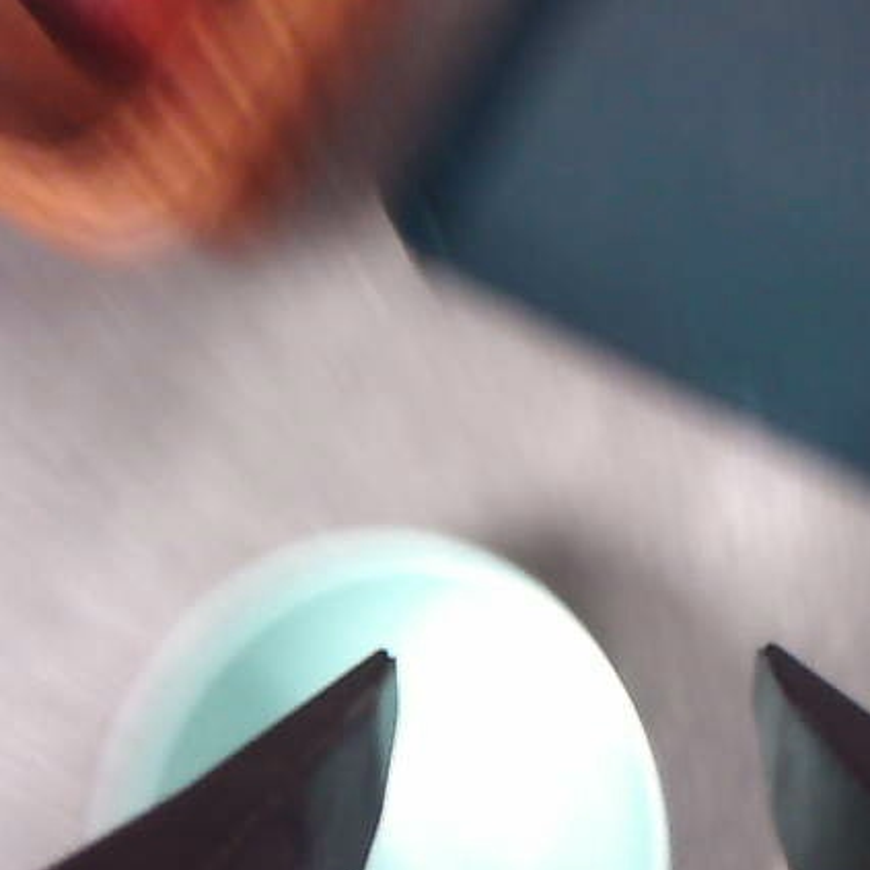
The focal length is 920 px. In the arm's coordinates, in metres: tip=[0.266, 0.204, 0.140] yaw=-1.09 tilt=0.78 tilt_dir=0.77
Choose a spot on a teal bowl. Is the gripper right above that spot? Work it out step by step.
Teal bowl: at (523, 827)
Going straight down, the gripper lands at: (702, 742)
Offset right in the picture: about -0.046 m
Offset up in the picture: about -0.020 m
Picture right, in the arm's axes = (cos(yaw), sin(yaw)) = (cos(-1.09), sin(-1.09)) = (0.462, -0.887)
Picture up, in the arm's axes = (-sin(yaw), cos(yaw)) = (0.887, 0.462)
Move = offset right * picture right + offset up * picture up = -0.046 * (0.462, -0.887) + (-0.020) * (0.887, 0.462) = (-0.039, 0.032) m
New position = tip + move = (0.266, 0.204) + (-0.039, 0.032) = (0.227, 0.236) m
Distance to move = sqrt((-0.039)^2 + 0.032^2) = 0.050 m
Lined up (within 0.02 m)? 0.050 >= 0.02, so no
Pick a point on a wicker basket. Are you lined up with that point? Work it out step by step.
Wicker basket: at (112, 171)
Going straight down, the gripper lands at: (702, 742)
Offset right in the picture: about -0.132 m
Offset up in the picture: about 0.132 m
Picture right, in the arm's axes = (cos(yaw), sin(yaw)) = (cos(-1.09), sin(-1.09)) = (0.462, -0.887)
Picture up, in the arm's axes = (-sin(yaw), cos(yaw)) = (0.887, 0.462)
Move = offset right * picture right + offset up * picture up = -0.132 * (0.462, -0.887) + 0.132 * (0.887, 0.462) = (0.056, 0.178) m
New position = tip + move = (0.266, 0.204) + (0.056, 0.178) = (0.322, 0.382) m
Distance to move = sqrt(0.056^2 + 0.178^2) = 0.187 m
Lined up (within 0.02 m)? 0.187 >= 0.02, so no
